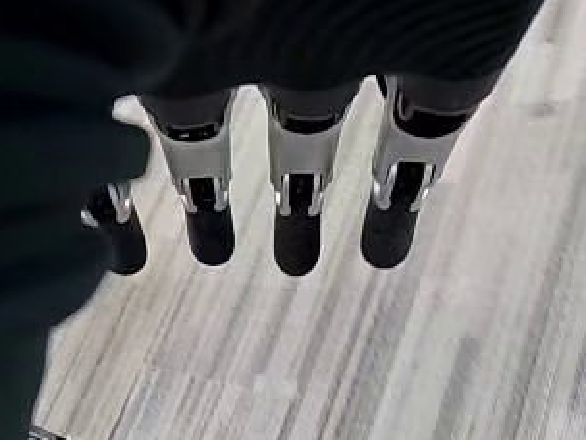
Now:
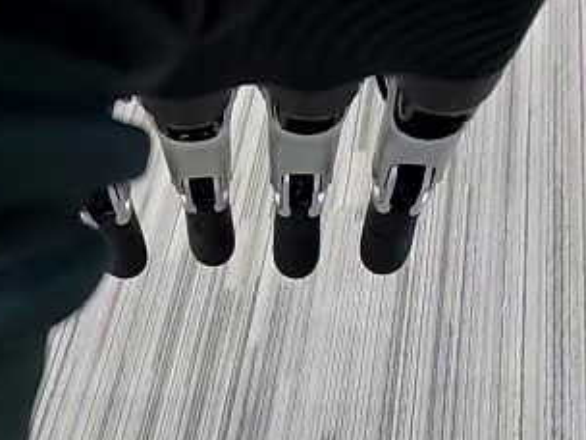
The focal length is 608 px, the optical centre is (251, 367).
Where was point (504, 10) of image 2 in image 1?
on the gripper
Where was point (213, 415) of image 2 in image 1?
[346, 310]
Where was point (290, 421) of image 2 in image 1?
[431, 318]
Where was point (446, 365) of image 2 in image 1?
out of view
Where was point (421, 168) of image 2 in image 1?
on the gripper
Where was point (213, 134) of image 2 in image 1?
on the gripper
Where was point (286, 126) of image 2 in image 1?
on the gripper
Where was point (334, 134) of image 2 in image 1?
on the gripper
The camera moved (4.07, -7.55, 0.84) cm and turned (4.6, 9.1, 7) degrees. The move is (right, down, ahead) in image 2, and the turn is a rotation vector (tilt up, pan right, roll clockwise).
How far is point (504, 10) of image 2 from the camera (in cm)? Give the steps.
In image 1: it moves with the camera, so can't triangulate
Depth by eye: about 7.2 cm
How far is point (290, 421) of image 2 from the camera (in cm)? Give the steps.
In image 1: (431, 318)
Lens distortion: small
Corrected for the turn = (431, 318) rotated by (-4.6, -9.1, -7) degrees = (325, 353)
Disparity in y = 353 - 421 = -68 px
Pixels from centre = 353 - 367 = -14 px
Depth = (focal length * move down - pixels from centre * move ahead) / disparity = (608 * (-7.55) - (-14) * 0.84) / (-68) = (-4590.4 - (-11.76)) / (-68) = -4578.64 / (-68) = 67.3 cm
